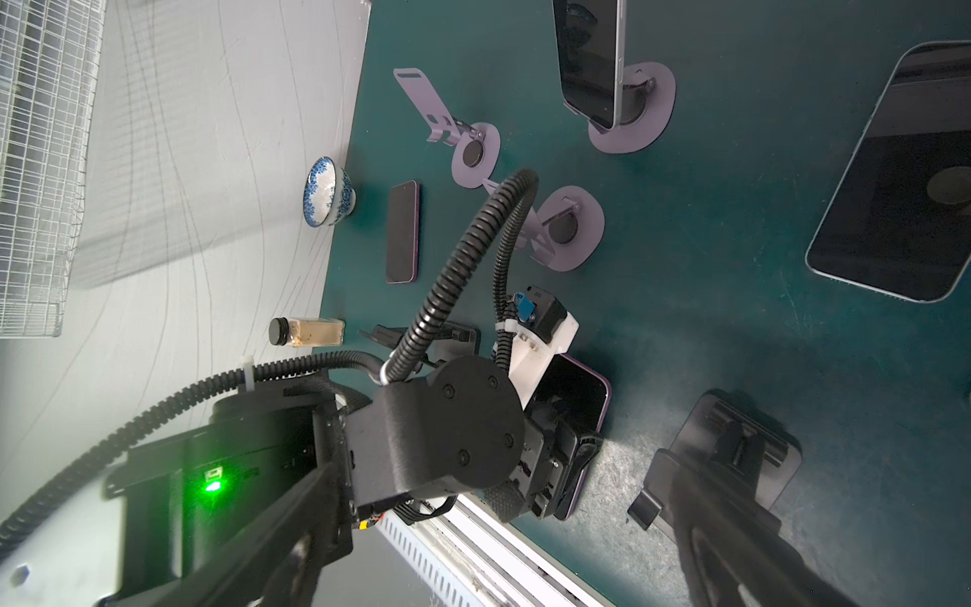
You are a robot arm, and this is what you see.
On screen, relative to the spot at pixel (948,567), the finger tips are higher.
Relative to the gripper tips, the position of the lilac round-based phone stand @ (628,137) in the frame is higher.
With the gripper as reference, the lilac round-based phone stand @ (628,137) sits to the right.
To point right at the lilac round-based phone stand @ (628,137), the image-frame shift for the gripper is up.
